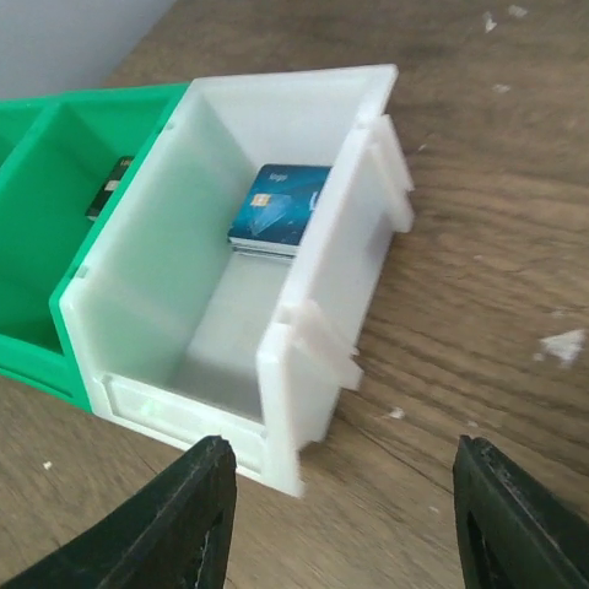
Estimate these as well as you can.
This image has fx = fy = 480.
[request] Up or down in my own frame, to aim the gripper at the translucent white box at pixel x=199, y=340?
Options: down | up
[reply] down
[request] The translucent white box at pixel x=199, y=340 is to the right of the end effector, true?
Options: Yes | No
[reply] No
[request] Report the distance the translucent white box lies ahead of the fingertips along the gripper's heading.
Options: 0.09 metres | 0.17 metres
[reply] 0.17 metres
